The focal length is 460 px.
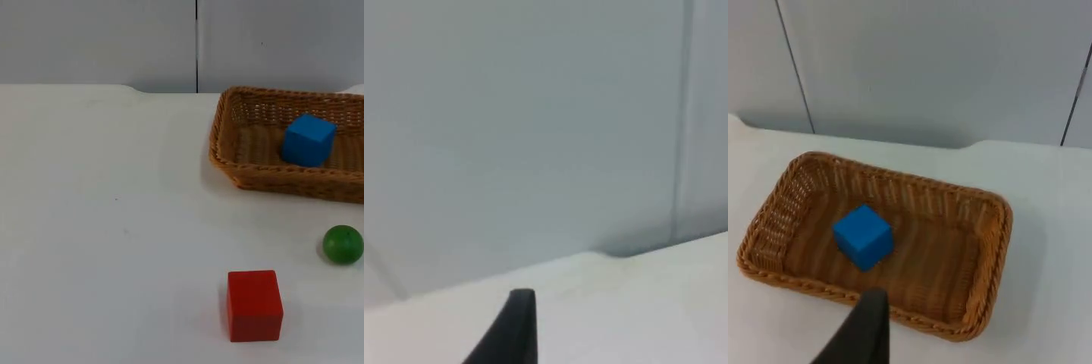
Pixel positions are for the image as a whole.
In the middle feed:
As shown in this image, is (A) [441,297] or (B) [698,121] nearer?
(B) [698,121]

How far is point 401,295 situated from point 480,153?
28.4 cm

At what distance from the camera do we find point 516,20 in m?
0.397

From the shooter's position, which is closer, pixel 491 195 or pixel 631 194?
pixel 491 195

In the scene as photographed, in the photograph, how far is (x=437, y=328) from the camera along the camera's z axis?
618 millimetres

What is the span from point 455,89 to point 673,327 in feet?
1.273

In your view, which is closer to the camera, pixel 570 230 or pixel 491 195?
pixel 491 195

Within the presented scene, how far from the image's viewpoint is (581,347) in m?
0.574

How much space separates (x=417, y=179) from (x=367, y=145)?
0.069m

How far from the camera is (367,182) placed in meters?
0.484

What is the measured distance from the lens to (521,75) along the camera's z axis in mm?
433

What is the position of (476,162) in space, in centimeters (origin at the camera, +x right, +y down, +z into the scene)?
(-7.5, -2.1, 50.1)

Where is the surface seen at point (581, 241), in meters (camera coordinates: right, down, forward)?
(0.051, 0.086, 0.667)

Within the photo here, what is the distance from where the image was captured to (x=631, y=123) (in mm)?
524

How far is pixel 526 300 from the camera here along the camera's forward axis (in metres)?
0.106

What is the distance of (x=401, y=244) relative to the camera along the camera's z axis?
57.4 centimetres

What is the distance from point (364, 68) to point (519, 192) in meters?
0.231
